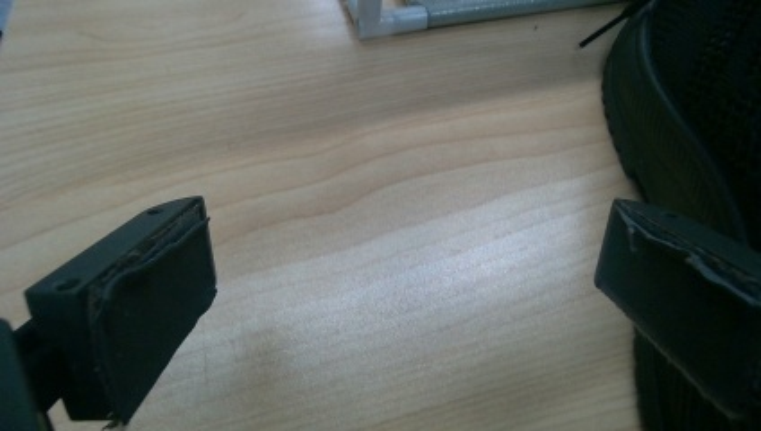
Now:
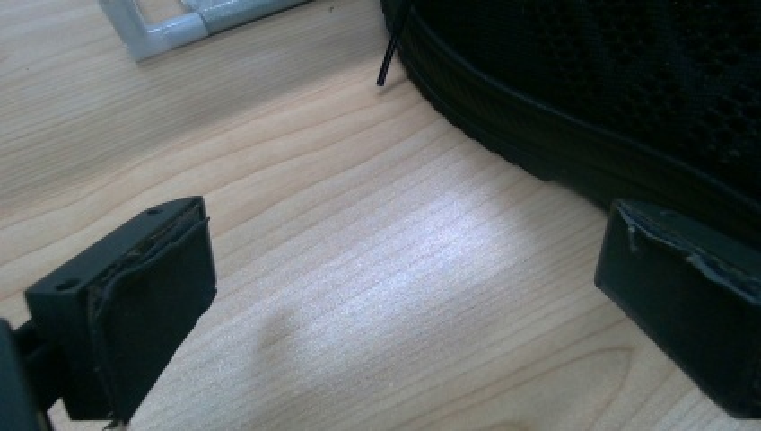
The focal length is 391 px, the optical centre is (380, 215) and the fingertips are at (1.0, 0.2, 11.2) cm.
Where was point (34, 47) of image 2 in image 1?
[269, 10]
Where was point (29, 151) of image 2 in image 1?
[270, 101]
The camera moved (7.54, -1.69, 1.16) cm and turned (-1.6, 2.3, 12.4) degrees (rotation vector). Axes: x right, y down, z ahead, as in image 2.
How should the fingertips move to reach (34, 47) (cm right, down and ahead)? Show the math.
In image 1: (269, 10)
Lens distortion: small
Without the rotation = (269, 10) rotated by (1.6, -2.3, -12.4) degrees = (206, 24)
Shift in x = 206 - 34 = 172 px
Pixels from centre = 206 - 380 = -174 px
Depth = (focal length × move right - pixels from centre × move ahead) / shift = (391 × 7.54 - (-174) × 1.16) / 172 = (2948.14 - (-201.84)) / 172 = 3149.98 / 172 = 18.3 cm
Right of the camera = (x - centre x) × depth / focal length = (34 - 380) × 18.3 / 391 = -16.2 cm
Down from the camera = (y - centre y) × depth / focal length = (47 - 215) × 18.3 / 391 = -7.9 cm
Offset = (right, down, depth) - fingertips = (-16.2, -7.9, 18.3) - (1.0, 0.2, 11.2) = (-17.2, -8.1, 7.1) cm
Would closing now pinch that exact spot? no
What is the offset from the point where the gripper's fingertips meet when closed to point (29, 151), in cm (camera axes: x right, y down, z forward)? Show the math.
In image 1: (270, 101)
Lens distortion: small
Without the rotation = (270, 101) rotated by (1.6, -2.3, -12.4) degrees = (228, 116)
Shift in x = 228 - 29 = 199 px
Pixels from centre = 228 - 380 = -152 px
Depth = (focal length × move right - pixels from centre × move ahead) / shift = (391 × 7.54 - (-152) × 1.16) / 199 = (2948.14 - (-176.32)) / 199 = 3124.46 / 199 = 15.7 cm
Right of the camera ≈ -14.3 cm
Down from the camera ≈ -2.6 cm
Offset = (right, down, depth) - fingertips = (-14.3, -2.6, 15.7) - (1.0, 0.2, 11.2) = (-15.3, -2.8, 4.5) cm
Would closing now pinch that exact spot? no
